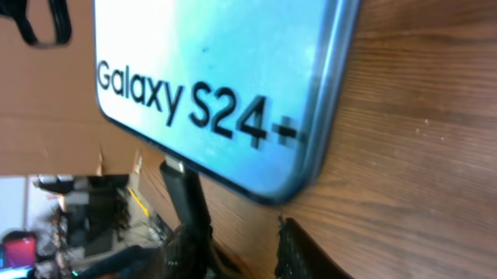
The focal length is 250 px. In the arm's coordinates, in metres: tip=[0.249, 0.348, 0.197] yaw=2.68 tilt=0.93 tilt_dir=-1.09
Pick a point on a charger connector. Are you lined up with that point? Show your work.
Charger connector: pixel (178, 174)
Going straight down, the gripper lands at: (409, 185)
Offset right in the image ≈ 0.010 m (as if seen from straight overhead; perspective puts the point's pixel left of the landing spot)
Offset up in the image ≈ 0.023 m
Image right, in the arm's axes = (cos(yaw), sin(yaw)) = (cos(2.68), sin(2.68)) = (-0.895, 0.445)
Image up, in the arm's axes = (-sin(yaw), cos(yaw)) = (-0.445, -0.895)
Move = offset right × image right + offset up × image up = 0.010 × (-0.895, 0.445) + 0.023 × (-0.445, -0.895) = (-0.019, -0.016) m
Goal = tip + move = (0.249, 0.348) + (-0.019, -0.016) = (0.230, 0.332) m
Distance to move = √((-0.019)² + (-0.016)²) = 0.025 m
Lined up (within 0.02 m)? 0.025 ≥ 0.02, so no
